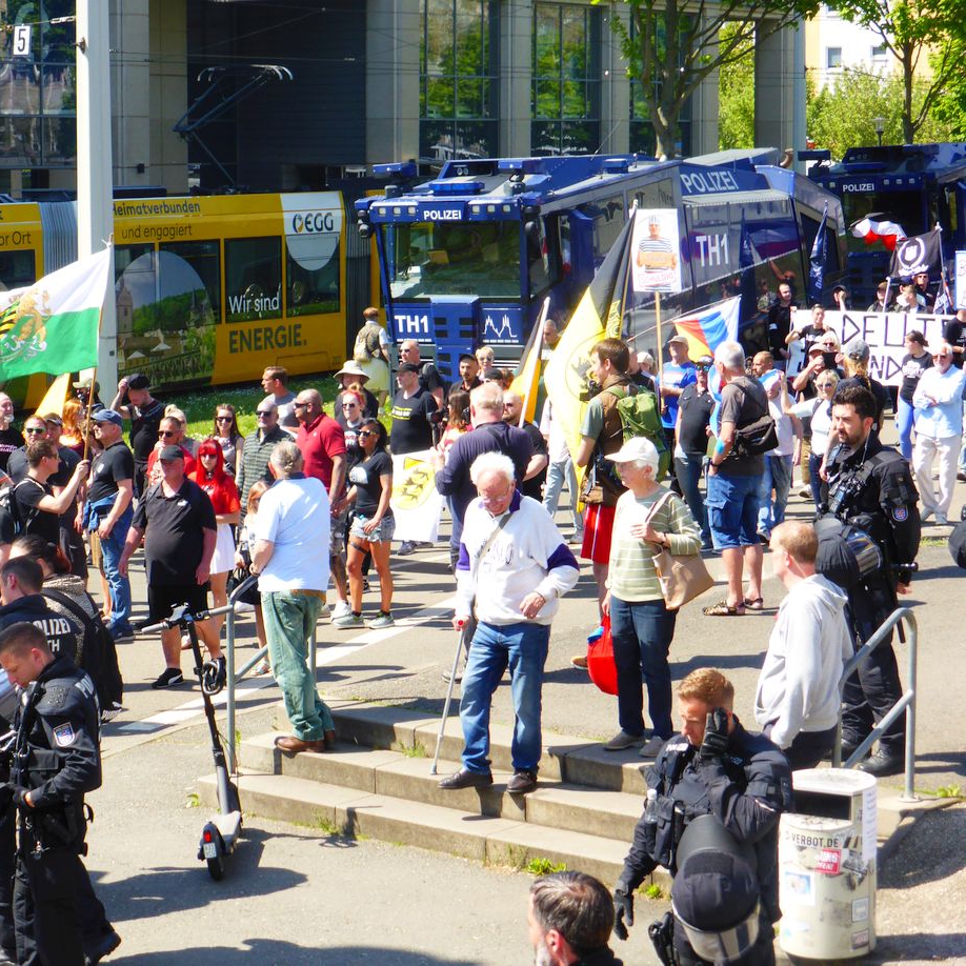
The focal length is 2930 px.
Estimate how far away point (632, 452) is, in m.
14.68
